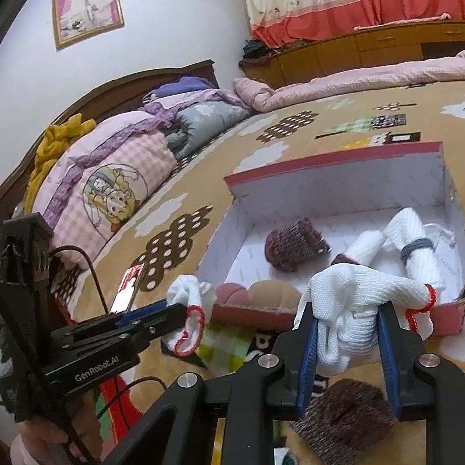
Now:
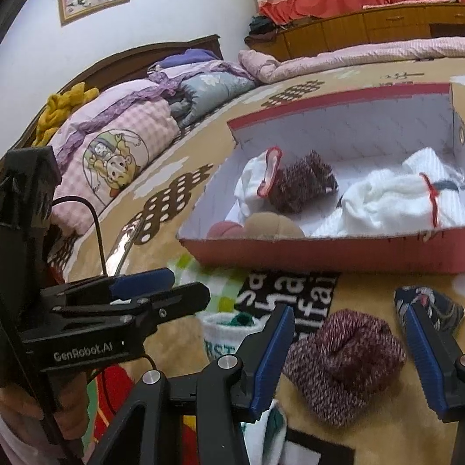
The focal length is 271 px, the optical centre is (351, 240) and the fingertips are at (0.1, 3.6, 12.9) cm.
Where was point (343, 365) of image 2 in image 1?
[343, 430]
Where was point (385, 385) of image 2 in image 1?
[378, 439]
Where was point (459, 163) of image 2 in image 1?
[450, 220]
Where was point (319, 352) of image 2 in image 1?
[323, 416]
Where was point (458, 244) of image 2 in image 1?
[444, 316]
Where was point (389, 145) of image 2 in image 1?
[383, 200]
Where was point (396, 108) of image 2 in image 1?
[388, 166]
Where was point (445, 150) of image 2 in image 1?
[436, 203]
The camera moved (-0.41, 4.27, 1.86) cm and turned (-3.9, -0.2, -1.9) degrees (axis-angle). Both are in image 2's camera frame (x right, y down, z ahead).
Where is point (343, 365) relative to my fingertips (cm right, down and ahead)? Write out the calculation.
Match in image 1: (343, 430)
Lens distortion: too large to triangulate
Depth by eye ≈ 12.0 cm
Right of the camera ≈ -0.4 cm
Down from the camera ≈ 6.0 cm
Offset = (right, down, depth) - fingertips = (-0.4, 6.0, 12.0) - (0.1, 3.6, 12.9) = (-0.5, 2.4, -0.9) cm
Between the fingers? no
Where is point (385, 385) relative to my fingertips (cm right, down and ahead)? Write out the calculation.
Match in image 1: (378, 439)
Lens distortion: too large to triangulate
Depth by eye ≈ 13.1 cm
Right of the camera ≈ 1.9 cm
Down from the camera ≈ 7.8 cm
Offset = (right, down, depth) - fingertips = (1.9, 7.8, 13.1) - (0.1, 3.6, 12.9) = (1.8, 4.2, 0.2) cm
Between the fingers? no
